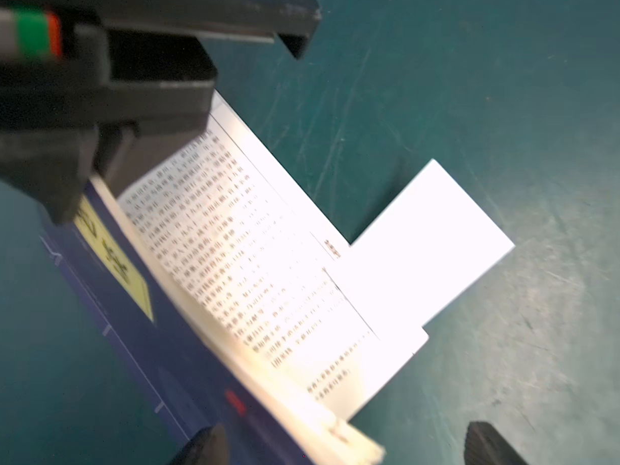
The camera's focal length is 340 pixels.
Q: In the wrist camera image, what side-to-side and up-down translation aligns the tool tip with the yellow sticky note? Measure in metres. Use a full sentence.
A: Aiming the tool tip at the yellow sticky note without moving forward requires 0.088m left and 0.036m up.
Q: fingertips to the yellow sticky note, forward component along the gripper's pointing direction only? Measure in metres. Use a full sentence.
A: The remaining forward travel before the fingers are even with the yellow sticky note is 0.041m.
